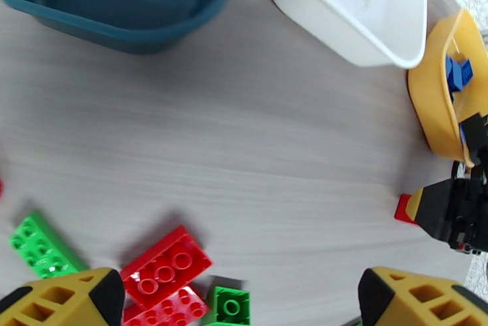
> Mirror this picture across its horizontal midline: is the dark teal plastic tray at x=135, y=8 now right or left of centre? Answer in JSON.
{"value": "left"}
> To drop the dark teal plastic tray at x=135, y=8 out of the shot soonest, which way should the camera pan, left or right? Answer in JSON.
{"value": "right"}
